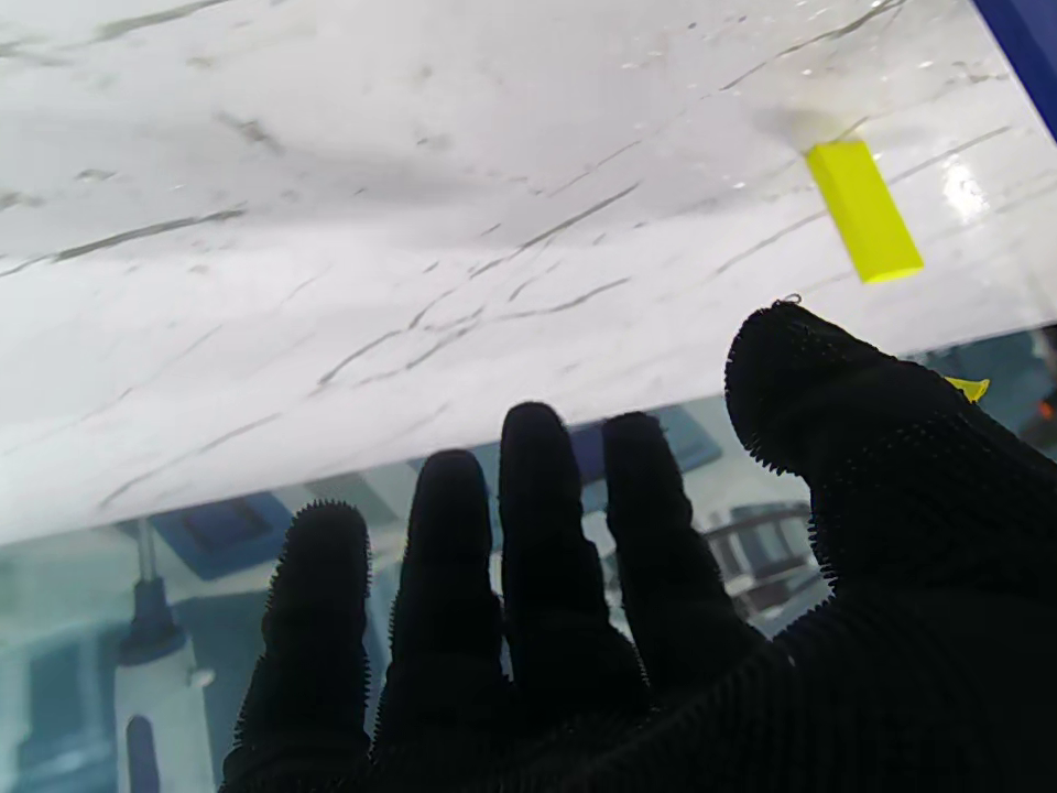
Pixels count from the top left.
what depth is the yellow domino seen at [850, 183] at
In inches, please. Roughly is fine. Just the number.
7
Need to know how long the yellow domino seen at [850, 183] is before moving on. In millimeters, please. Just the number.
42
